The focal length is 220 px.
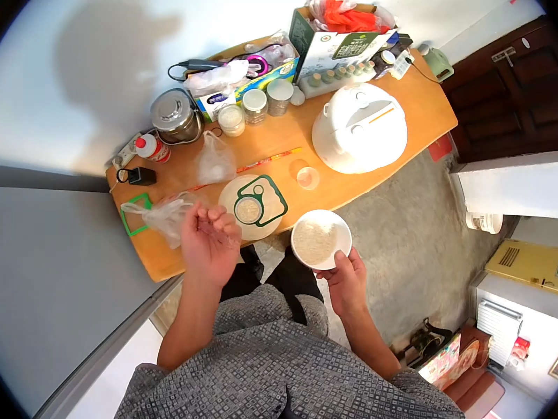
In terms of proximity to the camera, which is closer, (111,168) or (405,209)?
(111,168)

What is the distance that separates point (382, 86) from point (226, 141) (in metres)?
0.73

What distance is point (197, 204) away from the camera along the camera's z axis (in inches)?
27.46

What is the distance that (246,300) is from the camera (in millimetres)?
519

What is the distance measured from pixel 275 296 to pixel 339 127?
0.46 metres

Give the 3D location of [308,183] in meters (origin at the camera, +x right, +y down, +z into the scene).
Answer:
(0.104, -0.091, 0.757)

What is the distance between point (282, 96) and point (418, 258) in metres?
1.69

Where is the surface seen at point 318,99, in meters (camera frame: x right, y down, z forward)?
(0.151, -0.422, 0.736)

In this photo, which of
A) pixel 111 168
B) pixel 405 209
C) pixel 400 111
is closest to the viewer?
pixel 400 111

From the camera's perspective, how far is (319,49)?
505 millimetres

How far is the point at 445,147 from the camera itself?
157.2cm

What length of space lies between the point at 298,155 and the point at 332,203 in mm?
221

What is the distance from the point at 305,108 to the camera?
28.74 inches

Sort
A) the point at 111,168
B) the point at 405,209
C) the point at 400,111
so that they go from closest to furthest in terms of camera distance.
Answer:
the point at 400,111
the point at 111,168
the point at 405,209

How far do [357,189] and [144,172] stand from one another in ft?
2.54

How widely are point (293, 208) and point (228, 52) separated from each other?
1.887ft

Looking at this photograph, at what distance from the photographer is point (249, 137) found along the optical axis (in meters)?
0.73

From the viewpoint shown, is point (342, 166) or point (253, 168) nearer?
point (342, 166)

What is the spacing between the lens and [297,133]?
0.74 metres

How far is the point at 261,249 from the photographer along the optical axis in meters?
1.39

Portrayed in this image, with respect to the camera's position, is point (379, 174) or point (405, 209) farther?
point (405, 209)

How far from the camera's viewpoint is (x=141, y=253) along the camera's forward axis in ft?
2.28

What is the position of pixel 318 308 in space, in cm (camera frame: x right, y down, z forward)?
(10.5, 26.6, 52.6)
